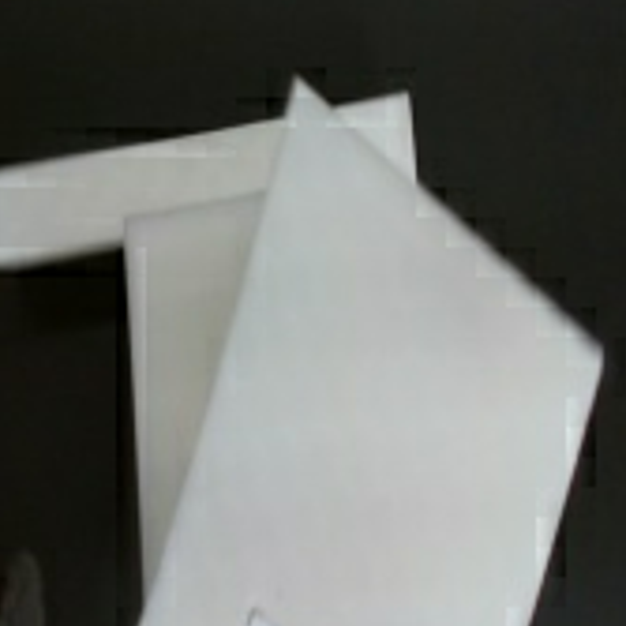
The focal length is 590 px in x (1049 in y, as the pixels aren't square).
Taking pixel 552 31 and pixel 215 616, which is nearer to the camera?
pixel 215 616

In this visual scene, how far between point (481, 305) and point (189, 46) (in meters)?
0.19

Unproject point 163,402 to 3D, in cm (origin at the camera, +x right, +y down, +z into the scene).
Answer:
(-3.3, 1.1, 12.9)

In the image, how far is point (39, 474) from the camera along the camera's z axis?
0.841ft

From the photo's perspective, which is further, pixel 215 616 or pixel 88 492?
pixel 88 492

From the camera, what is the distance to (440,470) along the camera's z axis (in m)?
0.10

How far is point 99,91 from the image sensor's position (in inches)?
10.13

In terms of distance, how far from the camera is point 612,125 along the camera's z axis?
0.28 metres

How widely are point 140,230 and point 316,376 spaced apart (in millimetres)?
51

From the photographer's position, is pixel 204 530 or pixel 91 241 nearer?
pixel 204 530

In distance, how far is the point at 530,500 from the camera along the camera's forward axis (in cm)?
9.9

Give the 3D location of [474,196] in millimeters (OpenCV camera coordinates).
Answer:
(75, -30, 277)

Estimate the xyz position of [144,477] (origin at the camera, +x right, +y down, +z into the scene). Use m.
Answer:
(-0.037, 0.020, 0.129)

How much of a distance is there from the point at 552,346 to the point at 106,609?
0.716 feet

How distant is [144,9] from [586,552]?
0.814ft

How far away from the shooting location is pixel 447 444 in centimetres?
9.9

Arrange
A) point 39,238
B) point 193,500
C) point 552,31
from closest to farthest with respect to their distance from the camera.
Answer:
point 193,500
point 39,238
point 552,31

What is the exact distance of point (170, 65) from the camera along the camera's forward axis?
260mm

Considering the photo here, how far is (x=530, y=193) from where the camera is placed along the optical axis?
279 mm

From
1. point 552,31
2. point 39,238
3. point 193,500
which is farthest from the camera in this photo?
point 552,31

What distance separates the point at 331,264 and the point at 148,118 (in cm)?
18.4

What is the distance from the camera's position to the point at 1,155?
25.3 cm
